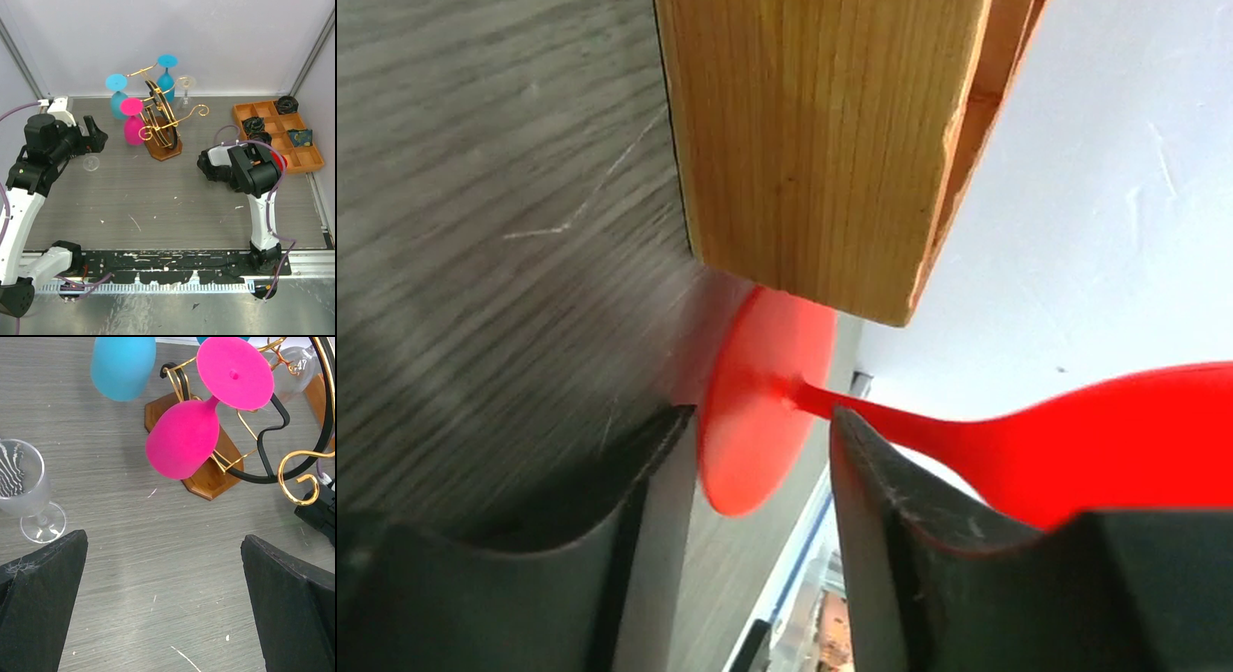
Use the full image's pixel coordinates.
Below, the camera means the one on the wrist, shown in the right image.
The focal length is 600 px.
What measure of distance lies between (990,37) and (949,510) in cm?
12.4

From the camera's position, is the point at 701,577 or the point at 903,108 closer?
the point at 903,108

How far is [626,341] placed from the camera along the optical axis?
11.5 cm

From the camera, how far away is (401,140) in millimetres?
60

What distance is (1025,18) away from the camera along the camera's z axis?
147 millimetres

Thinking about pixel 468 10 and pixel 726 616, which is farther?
pixel 726 616

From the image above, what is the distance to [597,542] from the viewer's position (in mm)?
71

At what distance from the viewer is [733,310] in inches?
6.39

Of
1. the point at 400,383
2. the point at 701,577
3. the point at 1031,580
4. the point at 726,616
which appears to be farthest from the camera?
the point at 726,616

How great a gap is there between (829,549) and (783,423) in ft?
1.339

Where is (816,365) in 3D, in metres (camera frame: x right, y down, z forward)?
(0.012, 0.011, 0.230)

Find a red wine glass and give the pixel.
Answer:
(1112, 419)

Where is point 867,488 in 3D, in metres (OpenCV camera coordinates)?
(0.014, 0.025, 0.099)

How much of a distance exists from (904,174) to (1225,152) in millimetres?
306

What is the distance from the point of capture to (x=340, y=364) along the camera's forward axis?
61mm

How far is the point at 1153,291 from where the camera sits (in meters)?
0.363

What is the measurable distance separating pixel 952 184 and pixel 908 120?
5.5 cm

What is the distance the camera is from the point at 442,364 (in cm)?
7.4

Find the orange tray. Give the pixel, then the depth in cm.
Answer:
(809, 131), 9.4 cm
